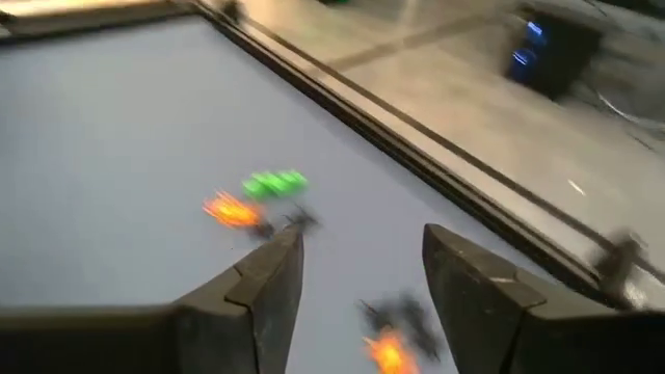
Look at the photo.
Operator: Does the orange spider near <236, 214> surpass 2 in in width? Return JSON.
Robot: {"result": false}
